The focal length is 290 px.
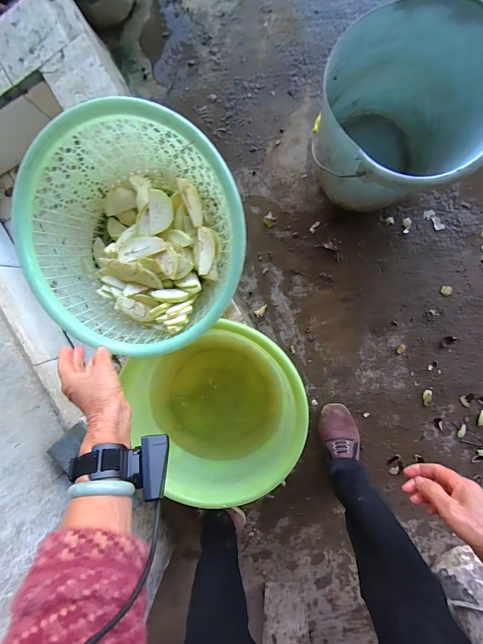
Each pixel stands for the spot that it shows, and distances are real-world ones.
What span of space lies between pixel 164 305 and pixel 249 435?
0.375 metres

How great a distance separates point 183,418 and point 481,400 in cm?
78.2

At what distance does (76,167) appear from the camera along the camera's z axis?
0.454m

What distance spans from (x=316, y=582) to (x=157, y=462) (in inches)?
35.02

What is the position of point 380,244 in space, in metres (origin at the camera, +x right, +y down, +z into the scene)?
(0.363, -0.199, 0.772)

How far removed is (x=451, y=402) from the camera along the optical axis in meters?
0.776

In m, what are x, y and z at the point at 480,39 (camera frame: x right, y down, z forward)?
(0.385, -0.452, 0.493)

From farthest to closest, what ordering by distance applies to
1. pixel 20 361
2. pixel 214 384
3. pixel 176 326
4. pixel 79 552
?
pixel 20 361 > pixel 214 384 > pixel 176 326 > pixel 79 552

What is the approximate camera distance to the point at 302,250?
31.42 inches

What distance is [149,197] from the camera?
46.5 centimetres

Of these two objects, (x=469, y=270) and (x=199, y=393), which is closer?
(x=199, y=393)

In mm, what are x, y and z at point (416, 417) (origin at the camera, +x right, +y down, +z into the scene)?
(481, 264, 790)

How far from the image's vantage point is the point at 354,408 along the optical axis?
80.3 cm

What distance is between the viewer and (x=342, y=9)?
0.742 metres

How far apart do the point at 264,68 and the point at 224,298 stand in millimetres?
708

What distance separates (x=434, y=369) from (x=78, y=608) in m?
0.861

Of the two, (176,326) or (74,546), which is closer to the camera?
(74,546)

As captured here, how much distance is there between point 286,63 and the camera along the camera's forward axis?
76.1 centimetres

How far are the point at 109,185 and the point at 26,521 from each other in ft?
2.131

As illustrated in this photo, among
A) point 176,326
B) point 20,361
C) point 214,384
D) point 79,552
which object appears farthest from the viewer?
point 20,361

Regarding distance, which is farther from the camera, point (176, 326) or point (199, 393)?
point (199, 393)

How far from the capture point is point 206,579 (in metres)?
0.547

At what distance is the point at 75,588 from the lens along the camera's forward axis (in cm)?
21.8
